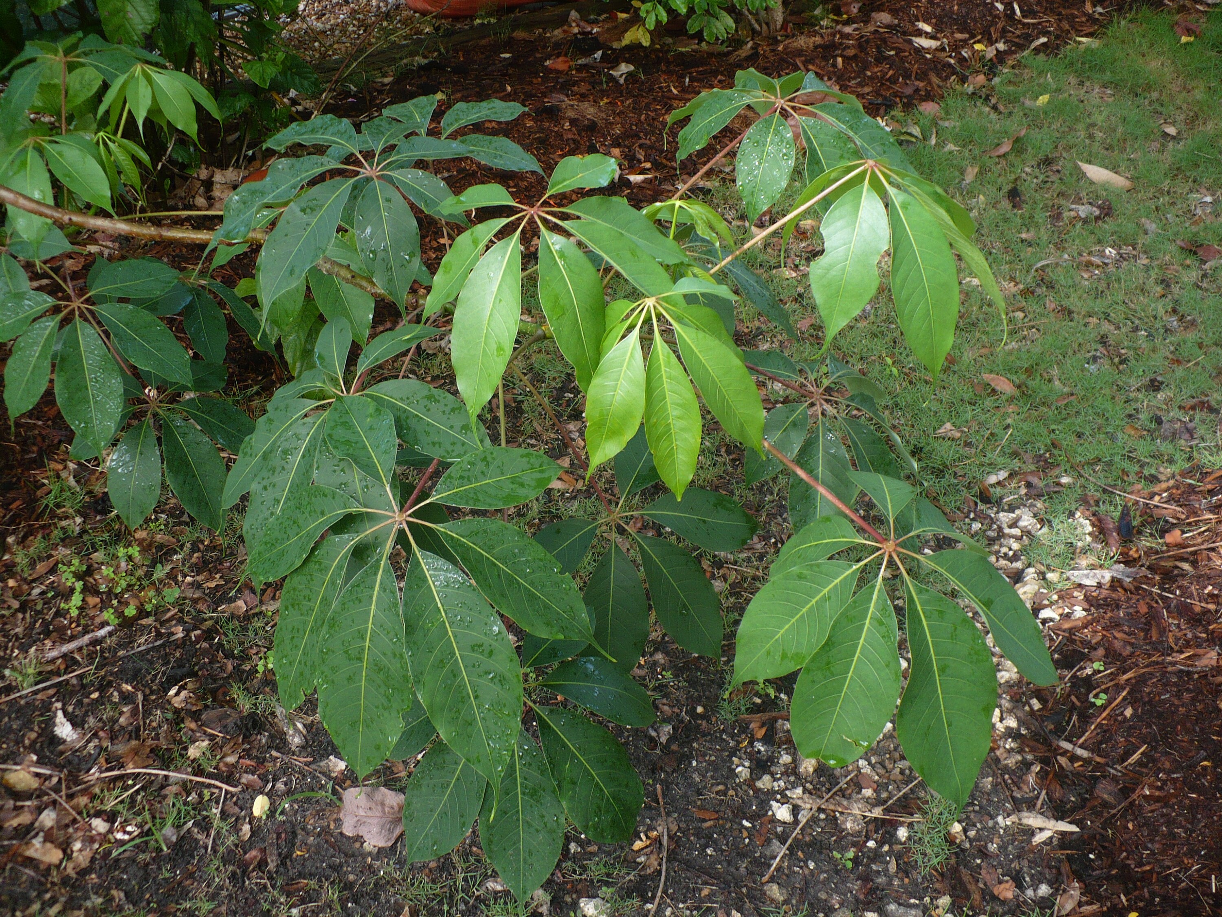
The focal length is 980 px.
Quick one: depth of the drooping leaf near (945, 696), in cm? A rough figure will do. Write numbers in words. Eighty-nine centimetres.
What's the depth to the spot at (14, 316), in cm? A rough figure will do. Write numbers in words. One hundred twenty centimetres.
What's the camera depth reading for the spot at (816, 721), in cm? A rough figure will do. Write numbers in words. Ninety-one centimetres.
Tell me the distance between the camera and the spot at (778, 629). I need it in cm. A rough figure will do. Write numbers in words. Ninety-three centimetres.
For this image, determine the depth of the spot at (626, 347). I need it in cm. A rough figure will do. Write numbers in words. Eighty-seven centimetres.
Using depth, how far is the spot at (816, 721) from the drooping leaf near (945, 696), in cm? A rough figure will do. Write numbers in words. Twelve centimetres.
How far apart are the spot at (14, 316) and the spot at (626, 347) in real space, point to point, in cm? A rough figure will do. Write numbers in words. Eighty-two centimetres.
